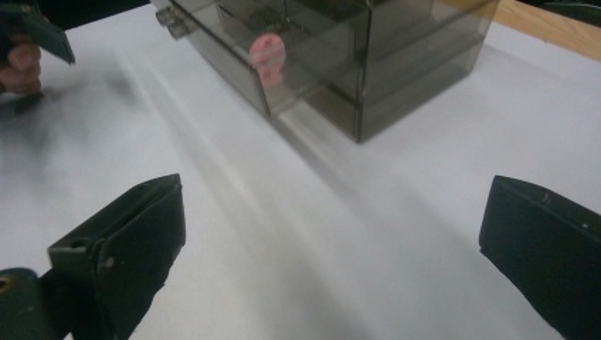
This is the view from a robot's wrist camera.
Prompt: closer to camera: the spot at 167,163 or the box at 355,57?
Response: The box at 355,57

